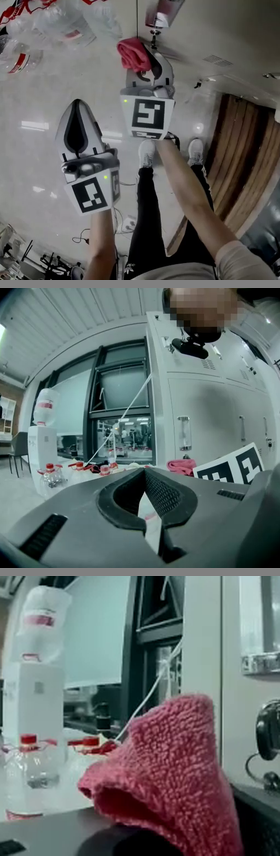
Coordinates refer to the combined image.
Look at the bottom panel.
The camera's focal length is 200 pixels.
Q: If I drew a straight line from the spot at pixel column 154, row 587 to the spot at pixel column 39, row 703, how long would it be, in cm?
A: 99.9
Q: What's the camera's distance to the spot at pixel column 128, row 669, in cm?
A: 122.8
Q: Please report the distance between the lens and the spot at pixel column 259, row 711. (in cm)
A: 10.0
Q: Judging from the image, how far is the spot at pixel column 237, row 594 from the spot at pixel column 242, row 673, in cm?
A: 5.2
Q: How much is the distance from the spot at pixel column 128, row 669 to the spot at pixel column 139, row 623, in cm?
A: 28.8
